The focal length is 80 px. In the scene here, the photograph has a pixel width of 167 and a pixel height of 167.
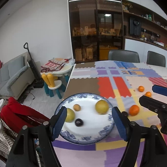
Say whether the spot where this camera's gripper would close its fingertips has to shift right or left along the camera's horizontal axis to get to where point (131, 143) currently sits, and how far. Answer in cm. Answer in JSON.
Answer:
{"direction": "right", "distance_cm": 3.0}

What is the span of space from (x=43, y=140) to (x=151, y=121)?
339 mm

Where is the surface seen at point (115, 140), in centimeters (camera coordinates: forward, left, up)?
(17.9, -9.4, -17.0)

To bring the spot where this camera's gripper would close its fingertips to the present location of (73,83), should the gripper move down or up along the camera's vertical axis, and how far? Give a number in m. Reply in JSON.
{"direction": "up", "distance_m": 0.041}

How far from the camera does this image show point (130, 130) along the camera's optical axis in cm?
6.1

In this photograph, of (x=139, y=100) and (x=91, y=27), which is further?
(x=91, y=27)

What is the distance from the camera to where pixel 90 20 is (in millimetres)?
988

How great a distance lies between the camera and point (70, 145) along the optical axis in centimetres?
18.1

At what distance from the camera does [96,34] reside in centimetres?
105.0

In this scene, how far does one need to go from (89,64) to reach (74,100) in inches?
16.35

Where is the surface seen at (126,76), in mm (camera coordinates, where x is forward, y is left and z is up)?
(452, -272, 44)

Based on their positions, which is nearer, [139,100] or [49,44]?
[139,100]

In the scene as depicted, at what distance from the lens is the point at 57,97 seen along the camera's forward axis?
1.40 m

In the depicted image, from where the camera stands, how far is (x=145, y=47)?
3.024 ft

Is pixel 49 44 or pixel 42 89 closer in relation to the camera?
pixel 49 44

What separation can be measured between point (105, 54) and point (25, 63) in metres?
1.82

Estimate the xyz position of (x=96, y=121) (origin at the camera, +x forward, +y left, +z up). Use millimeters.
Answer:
(240, -41, -127)

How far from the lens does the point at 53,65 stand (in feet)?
4.34

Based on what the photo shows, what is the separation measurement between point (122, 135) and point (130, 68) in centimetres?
63.3

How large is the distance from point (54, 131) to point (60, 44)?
1670 millimetres

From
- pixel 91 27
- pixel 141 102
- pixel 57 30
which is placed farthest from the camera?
pixel 57 30

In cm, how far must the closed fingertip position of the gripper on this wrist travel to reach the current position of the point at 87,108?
17.0

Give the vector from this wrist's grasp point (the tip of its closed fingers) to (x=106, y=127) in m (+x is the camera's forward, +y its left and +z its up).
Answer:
(0.081, -0.061, -0.094)

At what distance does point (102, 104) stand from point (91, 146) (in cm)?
14.1

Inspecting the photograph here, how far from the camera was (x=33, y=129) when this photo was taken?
65mm

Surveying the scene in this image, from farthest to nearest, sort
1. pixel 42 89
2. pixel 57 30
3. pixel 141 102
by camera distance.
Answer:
pixel 42 89 > pixel 57 30 > pixel 141 102

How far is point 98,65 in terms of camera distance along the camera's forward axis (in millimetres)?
630
